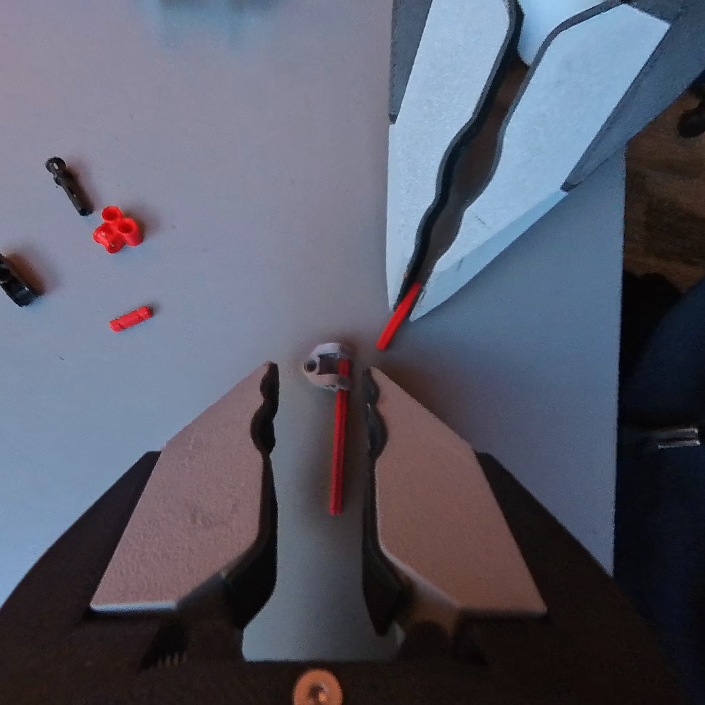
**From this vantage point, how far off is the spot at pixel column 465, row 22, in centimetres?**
About 13.9 centimetres.

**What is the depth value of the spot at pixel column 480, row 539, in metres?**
About 0.072 metres.

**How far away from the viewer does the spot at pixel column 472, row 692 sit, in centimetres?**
About 4.6 centimetres.

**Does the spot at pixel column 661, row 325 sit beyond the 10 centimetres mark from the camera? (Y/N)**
Y.

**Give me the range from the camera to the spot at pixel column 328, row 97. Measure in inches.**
About 8.3 inches.

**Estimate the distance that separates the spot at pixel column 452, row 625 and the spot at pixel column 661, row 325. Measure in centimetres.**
About 22.5 centimetres.

